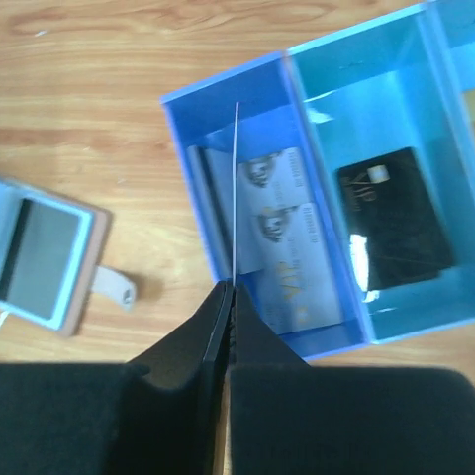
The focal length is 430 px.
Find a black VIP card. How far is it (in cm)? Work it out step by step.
Position in the image: (390, 213)
Edge pixels: (376, 157), (412, 282)
Size in pixels = √((412 - 376)² + (282 - 157)²) = 130 px
Actual size ≈ 8.8 cm
Distance = focal length · actual size / size in pixels = 430 · 8.8 / 130 = 29.1 cm
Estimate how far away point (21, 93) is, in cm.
34.8
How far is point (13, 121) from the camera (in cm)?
34.9
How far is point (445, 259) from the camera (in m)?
0.281
